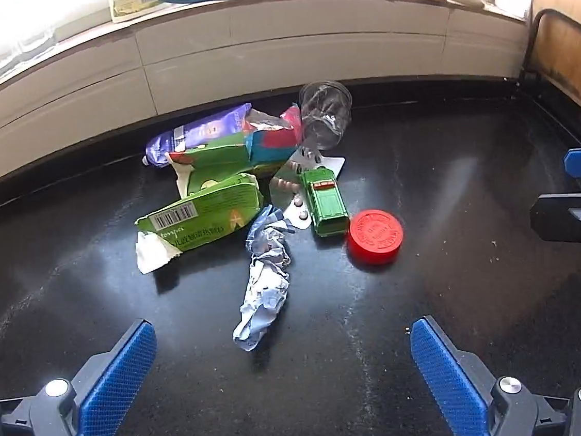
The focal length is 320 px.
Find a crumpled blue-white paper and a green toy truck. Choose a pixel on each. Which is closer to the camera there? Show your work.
Crumpled blue-white paper: at (264, 278), depth ≈ 23.7 cm
Green toy truck: at (325, 203), depth ≈ 28.6 cm
Depths: 23.7 < 28.6
Closer: crumpled blue-white paper
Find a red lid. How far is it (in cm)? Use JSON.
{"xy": [375, 236], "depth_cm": 27.0}
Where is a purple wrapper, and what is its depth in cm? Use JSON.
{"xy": [202, 134], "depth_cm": 35.3}
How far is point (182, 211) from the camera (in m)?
0.265
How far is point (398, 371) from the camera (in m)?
0.211
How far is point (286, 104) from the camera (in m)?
0.407
